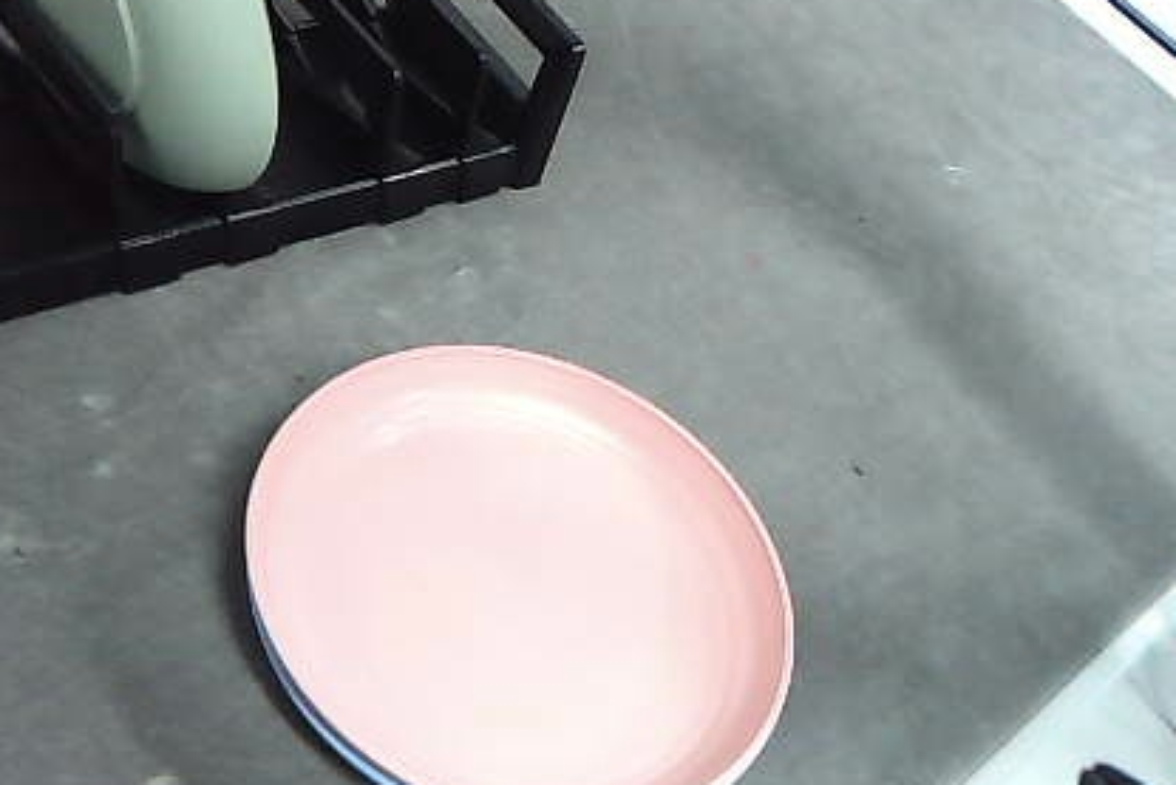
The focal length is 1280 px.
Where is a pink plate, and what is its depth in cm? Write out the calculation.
Location: (517, 585)
Endpoints: (262, 460), (774, 716)
Size in pixels = sqrt((774 - 262)^2 + (716 - 460)^2) = 572 px
Actual size: about 20.2 cm
Depth = focal length * actual size / size in pixels = 1280 * 20.2 / 572 = 45.2 cm
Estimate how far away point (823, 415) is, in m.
0.61
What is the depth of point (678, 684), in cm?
47.5
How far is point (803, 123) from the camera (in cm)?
75.6
